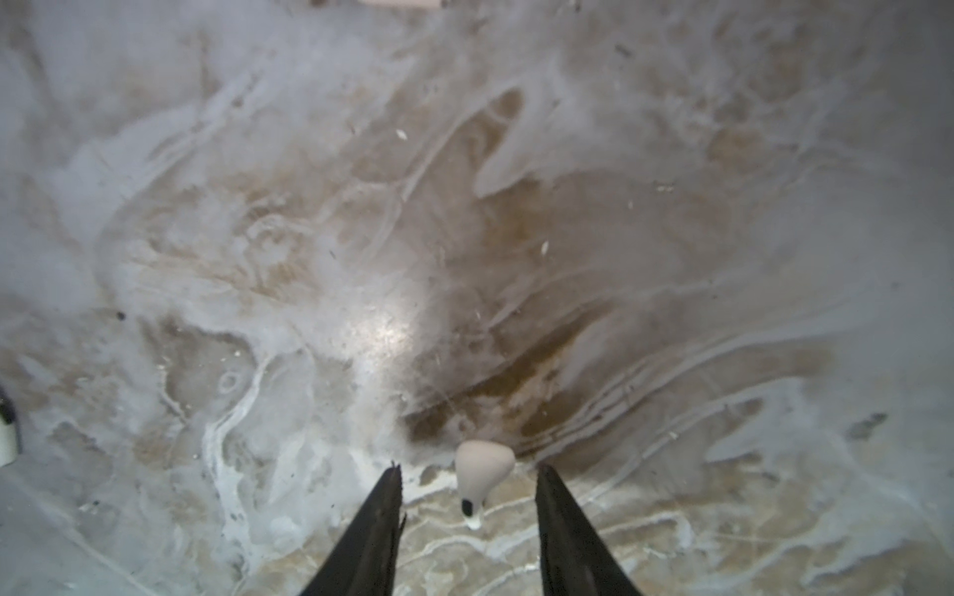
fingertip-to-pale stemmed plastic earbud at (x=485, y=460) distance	1.0 cm
